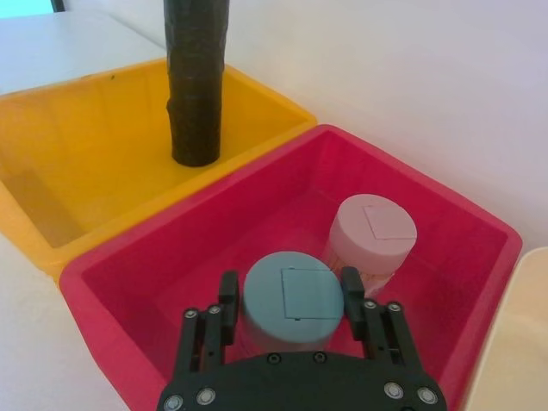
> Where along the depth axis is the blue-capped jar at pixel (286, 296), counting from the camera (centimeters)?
16.1 cm
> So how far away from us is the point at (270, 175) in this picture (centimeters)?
26.5 cm
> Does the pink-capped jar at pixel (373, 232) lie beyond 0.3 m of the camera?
no
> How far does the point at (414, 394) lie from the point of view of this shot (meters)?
0.098 m
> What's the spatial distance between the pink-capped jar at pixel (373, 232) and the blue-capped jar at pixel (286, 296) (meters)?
0.072 m
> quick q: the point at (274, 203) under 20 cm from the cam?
no
